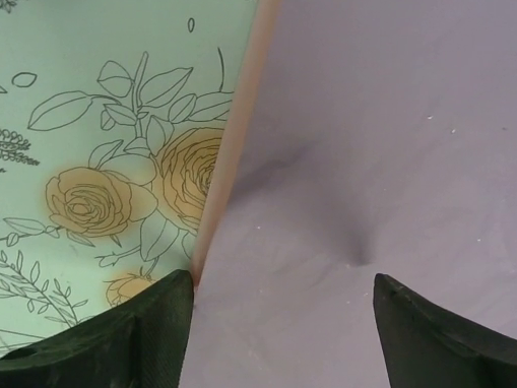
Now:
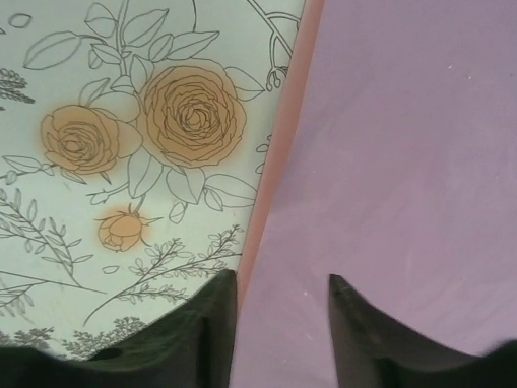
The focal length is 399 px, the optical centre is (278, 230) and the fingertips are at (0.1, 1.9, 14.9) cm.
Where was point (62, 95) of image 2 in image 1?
[70, 157]
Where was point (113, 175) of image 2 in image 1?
[124, 238]
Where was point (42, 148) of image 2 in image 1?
[46, 211]
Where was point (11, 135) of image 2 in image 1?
[13, 197]
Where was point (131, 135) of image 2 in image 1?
[145, 198]
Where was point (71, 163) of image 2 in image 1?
[78, 225]
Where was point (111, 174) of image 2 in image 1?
[121, 237]
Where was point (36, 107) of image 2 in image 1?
[40, 169]
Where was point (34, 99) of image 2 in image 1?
[38, 160]
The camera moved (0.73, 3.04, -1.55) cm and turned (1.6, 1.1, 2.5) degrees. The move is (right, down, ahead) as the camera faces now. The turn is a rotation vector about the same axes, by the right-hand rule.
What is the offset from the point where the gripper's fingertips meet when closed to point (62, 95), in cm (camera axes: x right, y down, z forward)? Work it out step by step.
Same point in image 1: (70, 157)
Lens distortion: small
Without the rotation = (70, 157) rotated by (-1.6, -1.1, -2.5) degrees = (58, 177)
Parallax in y = 177 - 95 = 82 px
Pixels from centre = 177 - 230 = -53 px
Depth = (focal length × move down - pixels from centre × move ahead) / parallax = (399 × 3.04 - (-53) × (-1.55)) / 82 = (1212.96 - 82.15) / 82 = 1130.81 / 82 = 13.8 cm
Right of the camera = (x - centre x) × depth / focal length = (62 - 278) × 13.8 / 399 = -7.5 cm
Down from the camera = (y - centre y) × depth / focal length = (95 - 230) × 13.8 / 399 = -4.7 cm
From the fingertips = (right, down, depth) - fingertips = (-7.5, -4.7, 13.8) - (0.1, 1.9, 14.9) = (-7.6, -6.6, -1.1) cm
Would the fingertips close on that exact spot? no
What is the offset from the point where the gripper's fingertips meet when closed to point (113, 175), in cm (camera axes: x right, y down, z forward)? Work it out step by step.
Same point in image 1: (124, 238)
Lens distortion: small
Without the rotation = (124, 238) rotated by (-1.6, -1.1, -2.5) degrees = (116, 256)
Parallax in y = 256 - 175 = 81 px
Pixels from centre = 256 - 230 = 26 px
Depth = (focal length × move down - pixels from centre × move ahead) / parallax = (399 × 3.04 - 26 × (-1.55)) / 81 = (1212.96 - (-40.3)) / 81 = 1253.26 / 81 = 15.5 cm
Right of the camera = (x - centre x) × depth / focal length = (113 - 278) × 15.5 / 399 = -6.4 cm
Down from the camera = (y - centre y) × depth / focal length = (175 - 230) × 15.5 / 399 = -2.1 cm
From the fingertips = (right, down, depth) - fingertips = (-6.4, -2.1, 15.5) - (0.1, 1.9, 14.9) = (-6.5, -4.0, 0.6) cm
Would the fingertips close on that exact spot? no
